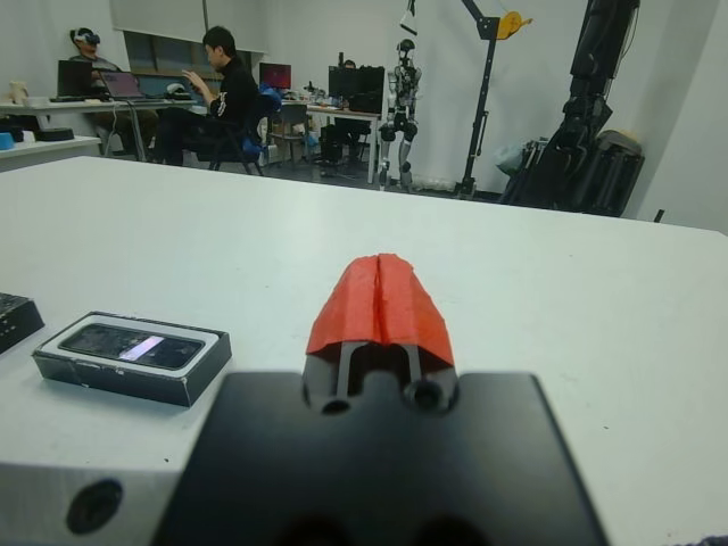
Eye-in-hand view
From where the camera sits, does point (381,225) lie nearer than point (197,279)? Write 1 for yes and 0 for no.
0

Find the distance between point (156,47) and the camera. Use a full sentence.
The scene depth at point (156,47) is 317.7 cm.

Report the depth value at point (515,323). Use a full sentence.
The scene depth at point (515,323) is 31.3 cm.

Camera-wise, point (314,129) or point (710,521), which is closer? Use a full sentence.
Between point (710,521) and point (314,129), the nearer to the camera turns out to be point (710,521).

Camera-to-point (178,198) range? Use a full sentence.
By my estimate, point (178,198) is 54.1 cm from the camera.

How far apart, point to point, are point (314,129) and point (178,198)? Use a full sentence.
Measured point to point, point (314,129) and point (178,198) are 350.7 cm apart.

